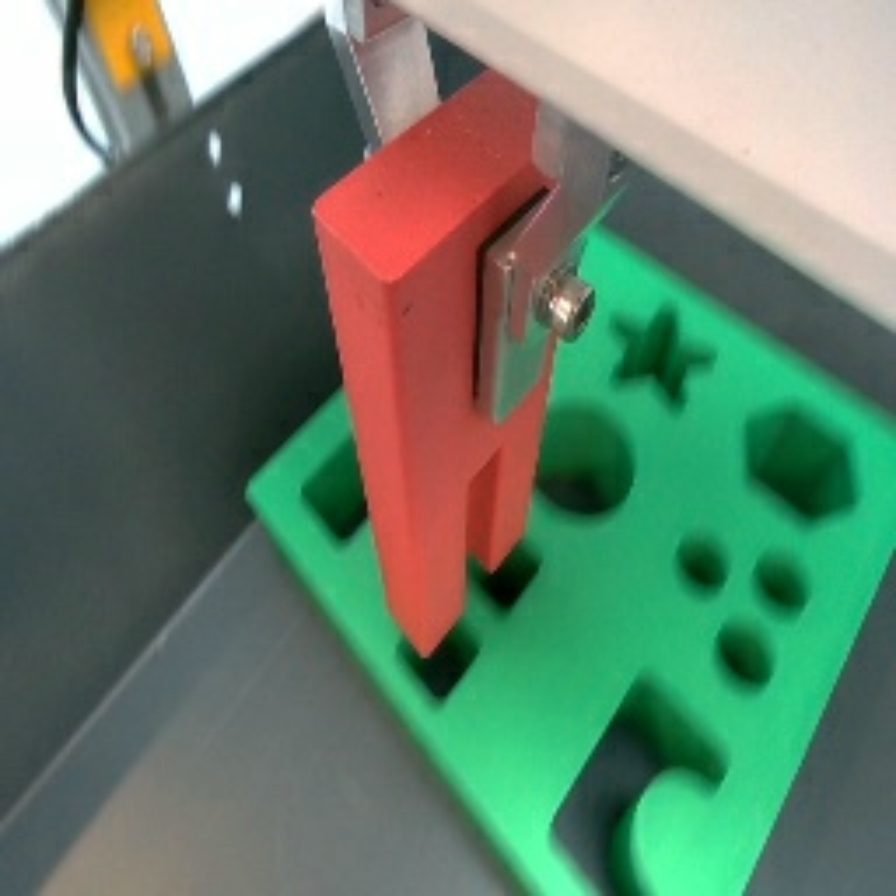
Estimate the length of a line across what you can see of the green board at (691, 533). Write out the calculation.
Actual size ≈ 24.6 cm
Edge pixels: (411, 734), (870, 406)
Apparent size = √((870 − 411)² + (734 − 406)²) = 564 px
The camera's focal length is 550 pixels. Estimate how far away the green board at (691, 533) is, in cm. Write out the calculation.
Distance from the camera = focal length × actual size ÷ apparent size = 550 × 24.6 ÷ 564 = 24.0 cm
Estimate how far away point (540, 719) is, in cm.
21.0
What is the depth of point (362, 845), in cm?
23.8
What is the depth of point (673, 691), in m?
0.211
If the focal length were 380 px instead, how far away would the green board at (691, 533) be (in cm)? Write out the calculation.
Distance from the camera = focal length × actual size ÷ apparent size = 380 × 24.6 ÷ 564 = 16.6 cm
